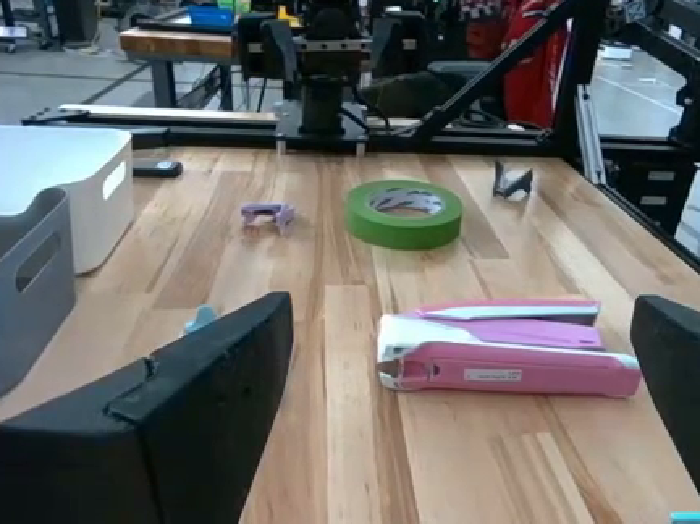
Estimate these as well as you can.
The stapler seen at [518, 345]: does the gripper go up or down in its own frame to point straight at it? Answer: Down.
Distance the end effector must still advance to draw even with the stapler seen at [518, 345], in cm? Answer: 19.7 cm.
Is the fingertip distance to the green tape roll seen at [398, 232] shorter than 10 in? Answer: No.
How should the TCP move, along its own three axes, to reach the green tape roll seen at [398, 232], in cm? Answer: 3.5 cm to the left, 11.1 cm down, 37.7 cm forward.
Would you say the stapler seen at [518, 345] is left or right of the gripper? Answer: Right.
